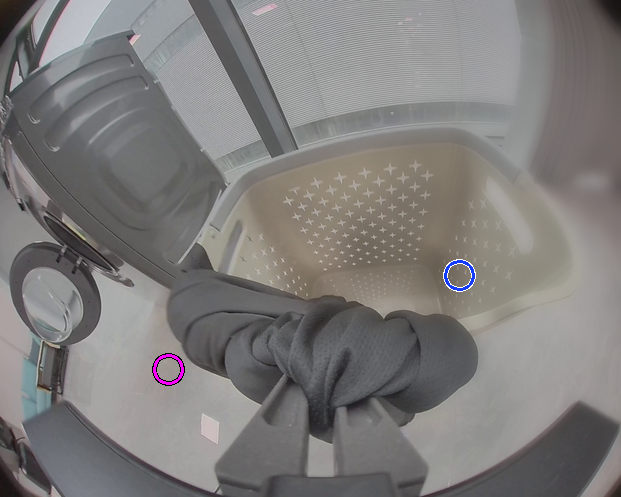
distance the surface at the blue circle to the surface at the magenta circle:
92.6 cm
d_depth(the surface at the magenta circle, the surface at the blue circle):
24.0 cm
